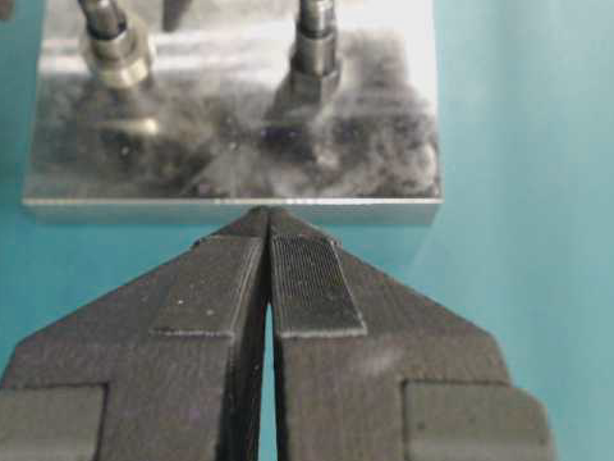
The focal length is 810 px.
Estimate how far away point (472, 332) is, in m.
0.092
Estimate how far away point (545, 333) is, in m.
0.287
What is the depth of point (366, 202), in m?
0.283
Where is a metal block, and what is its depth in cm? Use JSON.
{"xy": [234, 145], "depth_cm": 29.0}
